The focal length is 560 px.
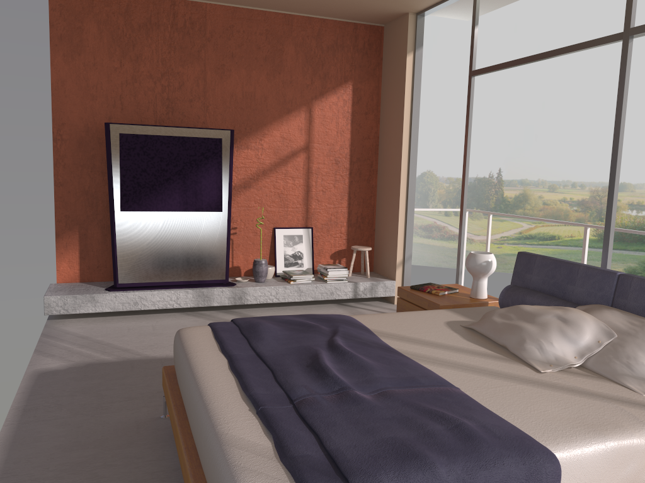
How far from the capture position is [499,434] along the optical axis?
1.93 metres

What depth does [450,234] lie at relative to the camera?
2269 cm

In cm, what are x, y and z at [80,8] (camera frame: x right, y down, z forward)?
(-231, -223, 533)

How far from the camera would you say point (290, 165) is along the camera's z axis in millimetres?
6256

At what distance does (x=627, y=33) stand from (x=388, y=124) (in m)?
3.06

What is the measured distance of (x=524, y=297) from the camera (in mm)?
3513

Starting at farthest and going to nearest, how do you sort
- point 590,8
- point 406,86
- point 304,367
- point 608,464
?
point 590,8 → point 406,86 → point 304,367 → point 608,464

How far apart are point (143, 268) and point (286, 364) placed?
327cm

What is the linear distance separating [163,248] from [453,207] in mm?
18469

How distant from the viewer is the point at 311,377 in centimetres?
236

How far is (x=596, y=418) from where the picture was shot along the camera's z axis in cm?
213

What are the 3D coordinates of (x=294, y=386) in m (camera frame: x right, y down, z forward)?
(-0.11, 0.59, 2.26)

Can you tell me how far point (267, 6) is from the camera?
5844 mm

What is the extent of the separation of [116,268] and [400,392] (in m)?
3.82

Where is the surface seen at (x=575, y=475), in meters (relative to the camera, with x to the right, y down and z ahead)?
(0.87, 0.80, 1.92)

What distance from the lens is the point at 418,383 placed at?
2.37m

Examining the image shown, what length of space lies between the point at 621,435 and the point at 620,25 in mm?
21993

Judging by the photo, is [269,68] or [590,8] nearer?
[269,68]

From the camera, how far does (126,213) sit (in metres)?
5.30

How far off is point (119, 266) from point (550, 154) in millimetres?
19369

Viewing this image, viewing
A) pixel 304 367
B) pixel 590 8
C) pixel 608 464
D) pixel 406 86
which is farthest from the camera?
pixel 590 8

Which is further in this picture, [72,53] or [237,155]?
[237,155]

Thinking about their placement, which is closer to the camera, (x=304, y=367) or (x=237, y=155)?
(x=304, y=367)
